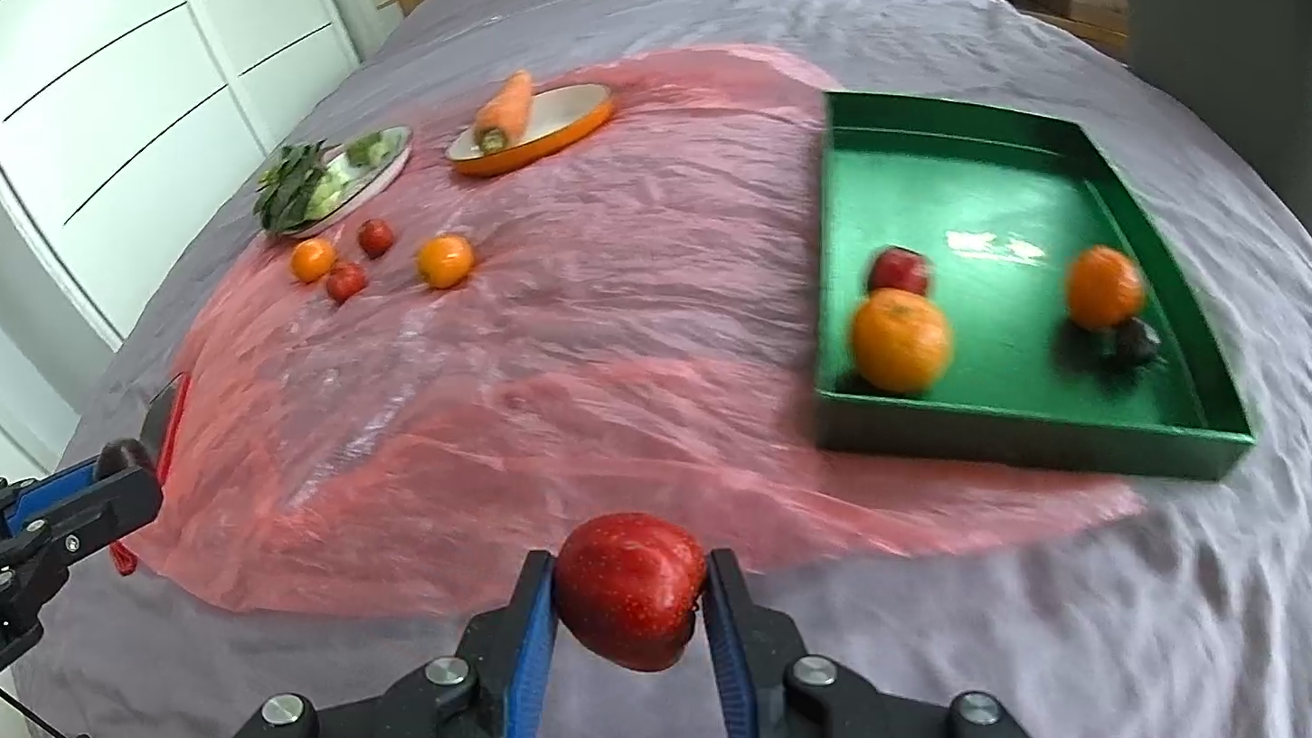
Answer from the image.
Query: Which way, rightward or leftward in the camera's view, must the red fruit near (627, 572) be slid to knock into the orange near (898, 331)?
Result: rightward
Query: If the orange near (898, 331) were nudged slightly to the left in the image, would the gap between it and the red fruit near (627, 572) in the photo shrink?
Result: yes
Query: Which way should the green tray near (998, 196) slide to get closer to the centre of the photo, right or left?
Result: left
